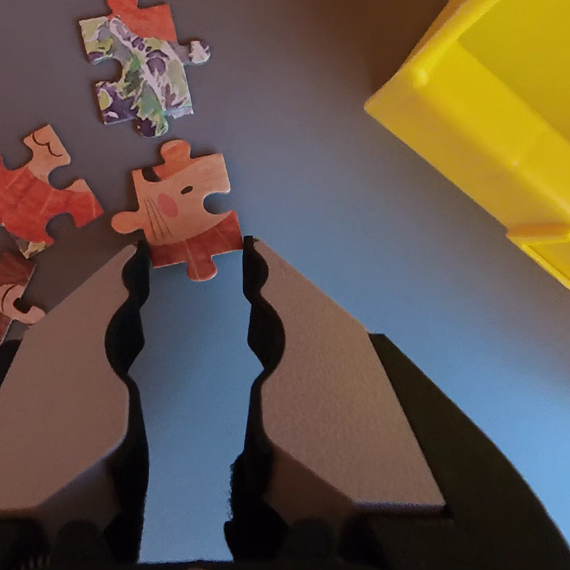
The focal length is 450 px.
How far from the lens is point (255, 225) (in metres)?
0.161

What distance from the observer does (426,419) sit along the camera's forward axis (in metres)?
0.082

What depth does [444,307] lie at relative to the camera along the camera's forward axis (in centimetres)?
18.4

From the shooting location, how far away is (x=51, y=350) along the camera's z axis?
0.274ft

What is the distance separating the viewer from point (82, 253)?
144 mm

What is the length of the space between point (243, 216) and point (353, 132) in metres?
0.050

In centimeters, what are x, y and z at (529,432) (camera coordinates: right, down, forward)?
(9.2, 5.7, 19.8)

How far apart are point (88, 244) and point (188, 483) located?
0.092 metres

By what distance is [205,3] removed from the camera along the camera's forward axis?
0.496 feet

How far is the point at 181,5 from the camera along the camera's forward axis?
0.149 meters

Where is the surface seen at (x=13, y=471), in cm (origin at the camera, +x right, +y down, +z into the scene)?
(-4.1, 2.8, 6.2)

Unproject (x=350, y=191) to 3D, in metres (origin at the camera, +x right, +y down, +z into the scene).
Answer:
(0.021, -0.034, 0.171)

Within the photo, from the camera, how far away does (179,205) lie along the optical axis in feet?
0.497

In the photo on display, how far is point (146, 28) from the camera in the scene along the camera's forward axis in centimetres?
14.5
